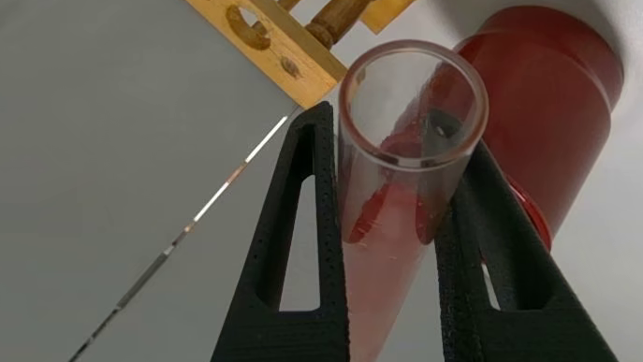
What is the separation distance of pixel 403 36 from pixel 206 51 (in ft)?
0.577

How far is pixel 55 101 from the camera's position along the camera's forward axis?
402 mm

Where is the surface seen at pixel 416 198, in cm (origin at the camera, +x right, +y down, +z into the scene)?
(1.6, 0.3, 10.4)

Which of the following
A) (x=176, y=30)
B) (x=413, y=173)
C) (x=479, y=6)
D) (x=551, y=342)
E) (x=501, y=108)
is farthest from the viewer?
(x=176, y=30)

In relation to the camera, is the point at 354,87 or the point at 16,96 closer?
the point at 354,87

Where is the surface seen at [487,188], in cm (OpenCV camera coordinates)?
(3.0, 0.1, 10.9)

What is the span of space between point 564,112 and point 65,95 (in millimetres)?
320

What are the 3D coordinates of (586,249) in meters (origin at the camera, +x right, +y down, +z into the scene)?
(0.168, 0.043, 0.381)

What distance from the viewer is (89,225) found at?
399 mm

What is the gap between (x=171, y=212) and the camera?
417 millimetres

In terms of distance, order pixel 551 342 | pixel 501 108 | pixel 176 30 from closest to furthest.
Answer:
pixel 551 342 < pixel 501 108 < pixel 176 30

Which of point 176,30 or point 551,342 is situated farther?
point 176,30

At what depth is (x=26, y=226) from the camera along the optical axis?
1.267ft

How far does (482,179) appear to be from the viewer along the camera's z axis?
0.111 m

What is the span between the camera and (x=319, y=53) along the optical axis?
0.762ft

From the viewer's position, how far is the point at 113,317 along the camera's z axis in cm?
39.6

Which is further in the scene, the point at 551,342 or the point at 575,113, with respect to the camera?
the point at 575,113

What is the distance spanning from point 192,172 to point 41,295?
0.122 m

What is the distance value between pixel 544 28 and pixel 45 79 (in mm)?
318

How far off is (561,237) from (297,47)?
0.799ft

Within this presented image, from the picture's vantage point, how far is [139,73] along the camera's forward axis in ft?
1.390

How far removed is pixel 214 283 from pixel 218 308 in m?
0.017

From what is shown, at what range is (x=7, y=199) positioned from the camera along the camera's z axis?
15.15 inches
